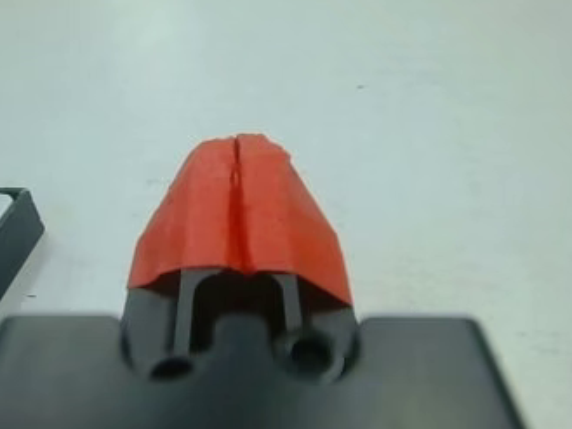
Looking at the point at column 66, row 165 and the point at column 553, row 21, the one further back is the point at column 553, row 21.
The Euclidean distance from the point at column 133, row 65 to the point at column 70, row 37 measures 3.3 inches.
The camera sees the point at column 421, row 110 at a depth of 10.5 inches.
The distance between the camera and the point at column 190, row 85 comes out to 11.7 inches.
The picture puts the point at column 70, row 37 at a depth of 14.6 inches.
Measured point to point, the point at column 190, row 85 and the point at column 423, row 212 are 6.3 inches apart.
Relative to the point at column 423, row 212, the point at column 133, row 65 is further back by 4.8 inches.
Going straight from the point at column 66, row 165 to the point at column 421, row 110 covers 6.9 inches.
